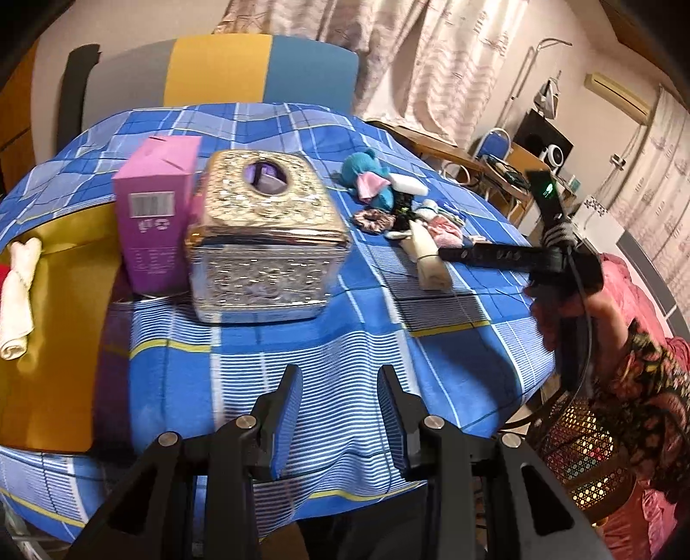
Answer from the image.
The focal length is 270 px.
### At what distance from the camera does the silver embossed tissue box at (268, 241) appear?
I'd say 16.6cm.

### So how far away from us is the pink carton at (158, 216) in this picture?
That's 15.3cm.

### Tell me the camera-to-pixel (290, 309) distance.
Approximately 22.5cm.

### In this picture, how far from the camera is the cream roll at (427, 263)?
32.2cm.

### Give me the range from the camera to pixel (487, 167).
The camera is 145.2cm from pixel (487, 167).

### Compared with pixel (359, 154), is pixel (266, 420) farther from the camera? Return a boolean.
false

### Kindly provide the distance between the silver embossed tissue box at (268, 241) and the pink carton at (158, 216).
About 8.9cm, straight-line.

